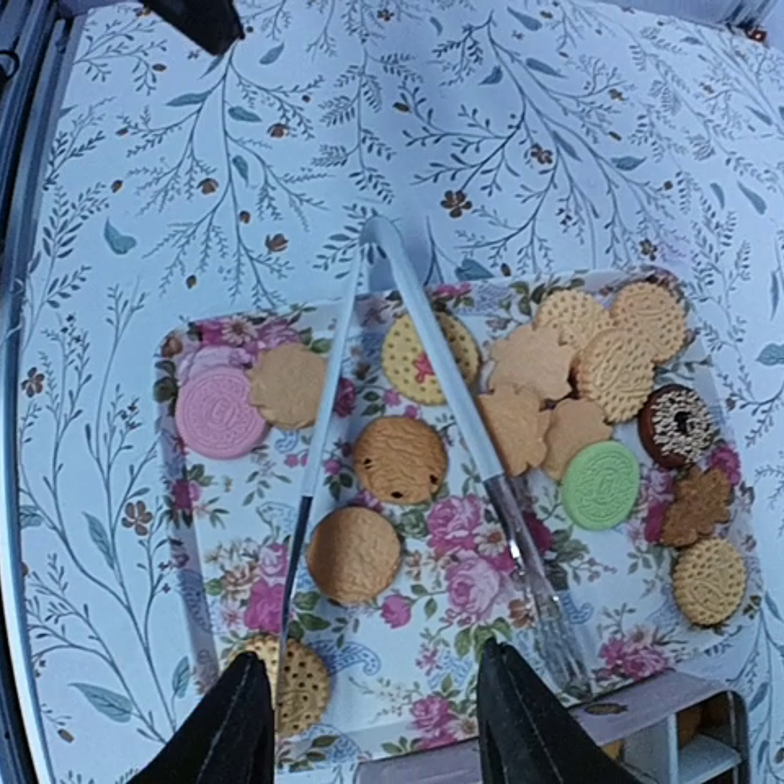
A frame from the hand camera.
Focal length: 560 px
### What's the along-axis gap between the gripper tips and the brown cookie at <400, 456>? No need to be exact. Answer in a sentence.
To be level with the brown cookie at <400, 456>, the gripper must still advance 16 centimetres.

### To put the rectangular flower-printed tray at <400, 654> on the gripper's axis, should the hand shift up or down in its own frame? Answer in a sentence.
In the gripper's own frame, pointing straight at the rectangular flower-printed tray at <400, 654> requires the gripper to move down.

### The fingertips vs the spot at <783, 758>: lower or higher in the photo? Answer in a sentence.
In the photo, the fingertips appear higher than the spot at <783, 758>.

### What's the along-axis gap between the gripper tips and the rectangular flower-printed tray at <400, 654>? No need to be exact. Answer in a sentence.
To be level with the rectangular flower-printed tray, the gripper must still advance 10 centimetres.

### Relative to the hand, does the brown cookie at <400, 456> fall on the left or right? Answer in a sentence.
Relative to the end effector, the brown cookie at <400, 456> falls on the right.

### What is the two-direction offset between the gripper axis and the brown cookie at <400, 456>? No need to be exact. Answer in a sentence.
To center the brown cookie at <400, 456> on the tool axis, the gripper moves 1 centimetre to the right and 5 centimetres down.

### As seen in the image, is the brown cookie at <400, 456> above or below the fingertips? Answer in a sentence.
The brown cookie at <400, 456> appears above the fingertips in the image.

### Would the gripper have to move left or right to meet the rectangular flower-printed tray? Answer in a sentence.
The rectangular flower-printed tray is positioned to the gripper's right.

